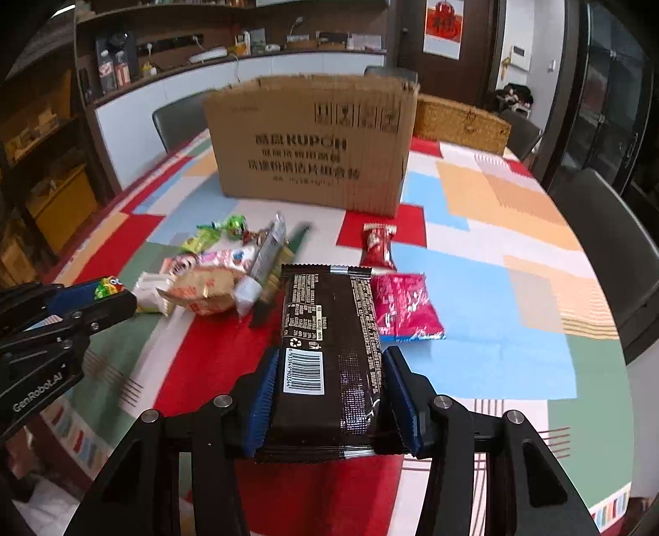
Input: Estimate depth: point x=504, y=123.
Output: 45.5 cm.
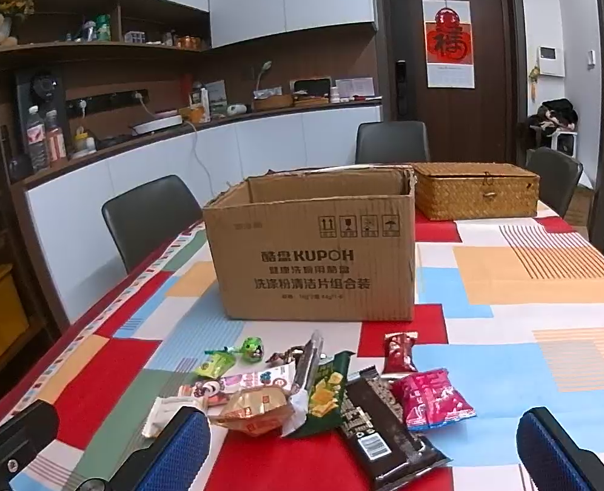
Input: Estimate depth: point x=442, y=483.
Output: 20.8 cm.
